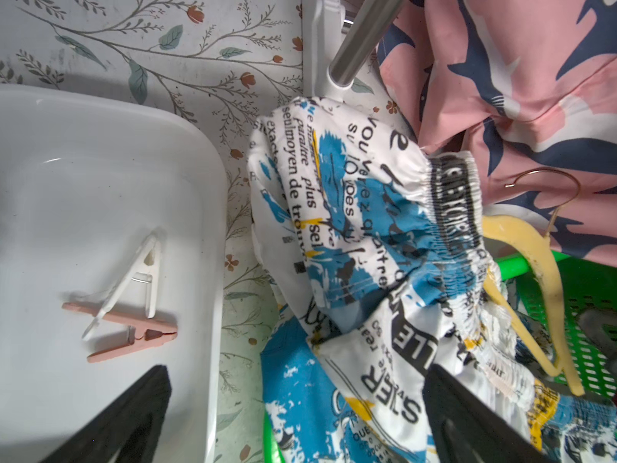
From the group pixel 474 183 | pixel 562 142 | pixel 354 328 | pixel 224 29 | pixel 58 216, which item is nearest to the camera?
pixel 354 328

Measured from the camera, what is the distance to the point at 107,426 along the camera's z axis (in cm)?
6.4

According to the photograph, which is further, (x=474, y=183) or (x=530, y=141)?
(x=530, y=141)

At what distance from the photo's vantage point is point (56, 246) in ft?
0.60

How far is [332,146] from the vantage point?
14.0 cm

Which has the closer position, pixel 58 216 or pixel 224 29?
pixel 58 216

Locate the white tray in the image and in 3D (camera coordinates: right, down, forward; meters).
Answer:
[45, 120], at (-0.167, -0.066, 0.155)

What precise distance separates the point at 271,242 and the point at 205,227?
11.4 cm

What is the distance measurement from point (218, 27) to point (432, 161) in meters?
0.24

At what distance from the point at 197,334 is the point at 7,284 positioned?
13.3 centimetres

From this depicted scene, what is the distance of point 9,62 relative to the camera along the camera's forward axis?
18.8 centimetres

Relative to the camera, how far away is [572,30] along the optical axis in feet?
0.59

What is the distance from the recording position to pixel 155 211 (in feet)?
0.69

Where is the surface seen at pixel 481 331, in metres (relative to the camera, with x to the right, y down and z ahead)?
(0.106, 0.058, 0.166)

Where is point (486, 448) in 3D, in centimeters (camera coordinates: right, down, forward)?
(4.5, 5.1, 6.8)

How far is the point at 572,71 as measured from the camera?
0.19m

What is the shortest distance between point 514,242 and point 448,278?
0.322 ft

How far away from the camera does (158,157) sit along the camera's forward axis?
0.659 feet
